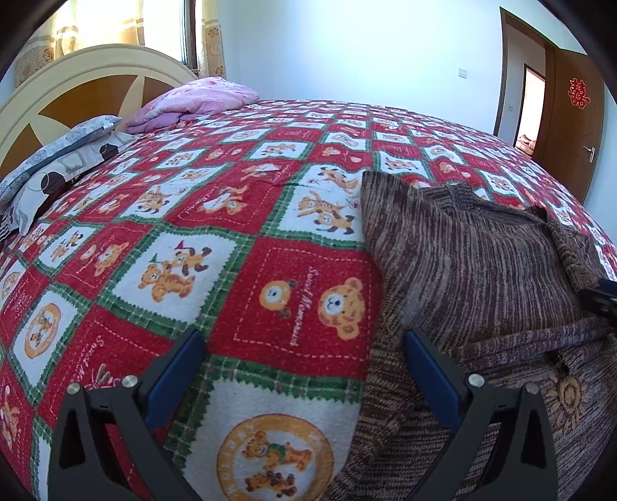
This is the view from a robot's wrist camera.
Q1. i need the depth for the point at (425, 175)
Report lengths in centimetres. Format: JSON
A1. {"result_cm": 28.2}

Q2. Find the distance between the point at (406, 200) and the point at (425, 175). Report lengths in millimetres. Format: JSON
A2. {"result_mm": 143}

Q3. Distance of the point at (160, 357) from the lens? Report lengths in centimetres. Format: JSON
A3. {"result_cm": 7.6}

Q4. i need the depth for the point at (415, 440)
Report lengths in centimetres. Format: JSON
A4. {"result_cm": 7.1}

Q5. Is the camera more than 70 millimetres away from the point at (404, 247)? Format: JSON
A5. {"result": true}

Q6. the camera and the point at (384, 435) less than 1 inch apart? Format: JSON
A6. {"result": false}

